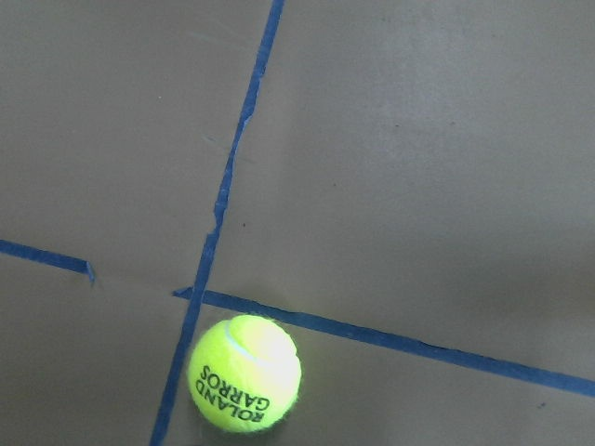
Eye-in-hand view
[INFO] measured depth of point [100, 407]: 31.0 cm
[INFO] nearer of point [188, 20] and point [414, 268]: Point [414, 268]
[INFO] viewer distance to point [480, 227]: 30.8 cm
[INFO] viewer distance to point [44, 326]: 32.6 cm
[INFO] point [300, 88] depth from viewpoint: 34.2 cm
